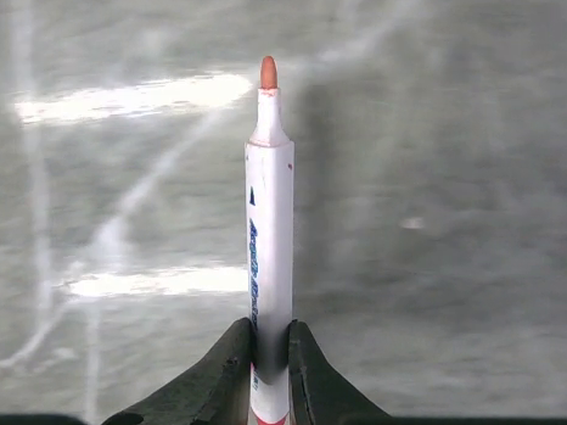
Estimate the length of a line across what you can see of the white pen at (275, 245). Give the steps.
Physical span: about 1.2 cm
Edges: (248, 245), (292, 245)
Apparent span = 292 - 248 = 44 px
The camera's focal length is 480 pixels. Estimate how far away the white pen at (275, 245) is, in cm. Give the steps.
Distance from the camera = focal length * physical span / apparent span = 480 * 1.2 / 44 = 13.1 cm
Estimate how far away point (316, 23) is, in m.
0.131
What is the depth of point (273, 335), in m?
0.141
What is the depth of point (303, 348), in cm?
11.6
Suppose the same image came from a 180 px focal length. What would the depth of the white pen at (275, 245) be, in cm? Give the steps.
Distance from the camera = focal length * physical span / apparent span = 180 * 1.2 / 44 = 4.9 cm
